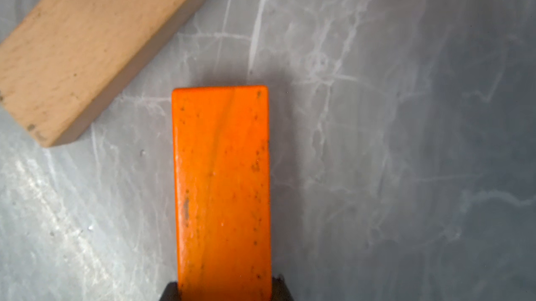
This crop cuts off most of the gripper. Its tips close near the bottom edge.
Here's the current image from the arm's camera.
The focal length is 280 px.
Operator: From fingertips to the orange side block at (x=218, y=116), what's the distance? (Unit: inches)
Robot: About 2.2in.
